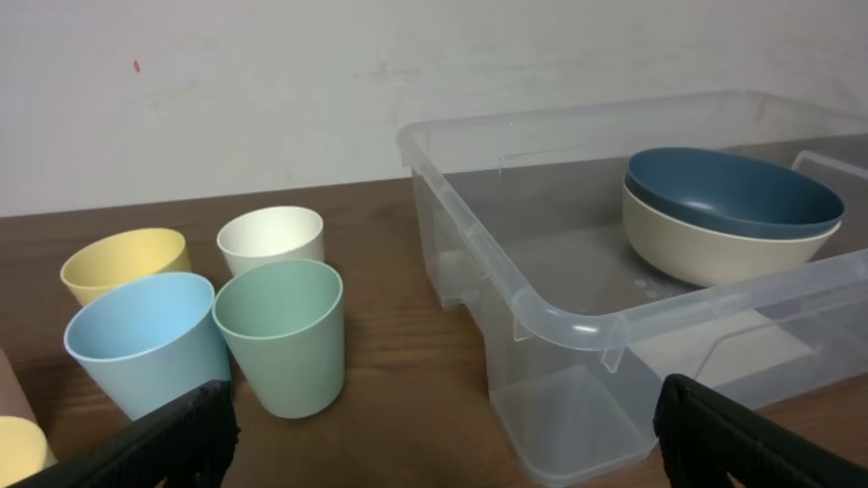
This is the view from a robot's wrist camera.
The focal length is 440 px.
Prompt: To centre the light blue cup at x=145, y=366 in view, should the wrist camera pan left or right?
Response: left

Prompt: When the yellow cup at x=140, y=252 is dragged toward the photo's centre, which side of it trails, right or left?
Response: left

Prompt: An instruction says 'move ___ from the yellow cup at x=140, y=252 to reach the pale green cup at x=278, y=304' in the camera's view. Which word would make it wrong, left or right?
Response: left

